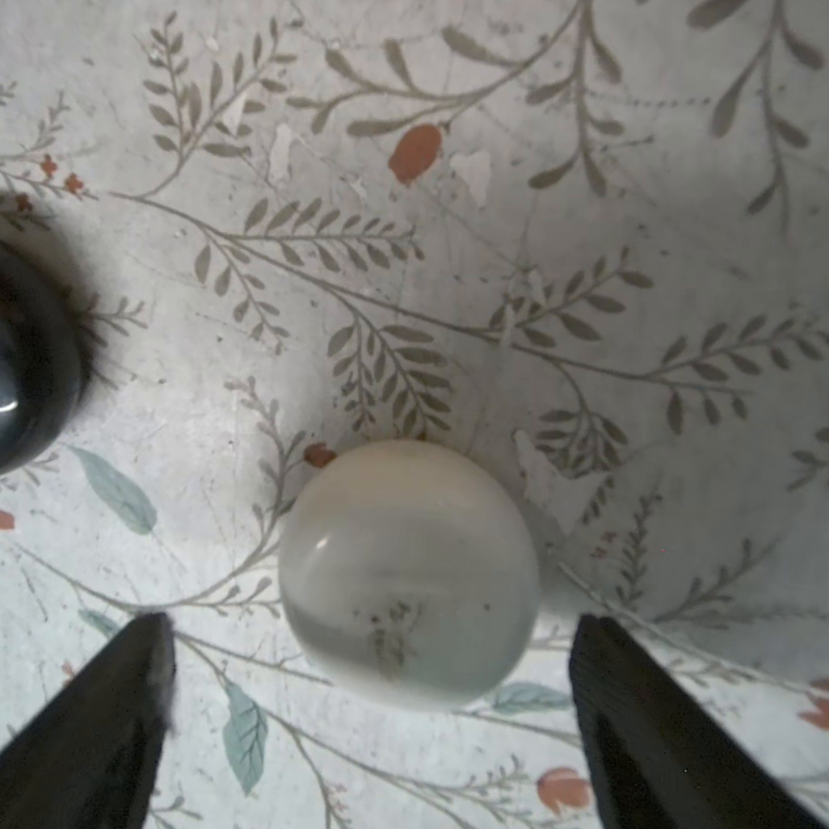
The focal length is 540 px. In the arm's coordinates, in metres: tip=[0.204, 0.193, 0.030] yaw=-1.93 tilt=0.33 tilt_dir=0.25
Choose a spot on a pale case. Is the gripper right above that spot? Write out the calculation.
Pale case: at (406, 573)
Going straight down, the gripper lands at: (383, 632)
Error right in the picture ≈ 0.003 m
Error up in the picture ≈ 0.011 m
Picture right, in the arm's axes = (cos(yaw), sin(yaw)) = (cos(-1.93), sin(-1.93)) = (-0.352, -0.936)
Picture up, in the arm's axes = (-sin(yaw), cos(yaw)) = (0.936, -0.352)
Move = error right × picture right + error up × picture up = 0.003 × (-0.352, -0.936) + 0.011 × (0.936, -0.352) = (0.009, -0.007) m
New position = tip + move = (0.204, 0.193) + (0.009, -0.007) = (0.213, 0.186) m
Length of the move = √(0.009² + (-0.007)²) = 0.011 m
Lined up (within 0.02 m)? 0.011 < 0.02, so yes
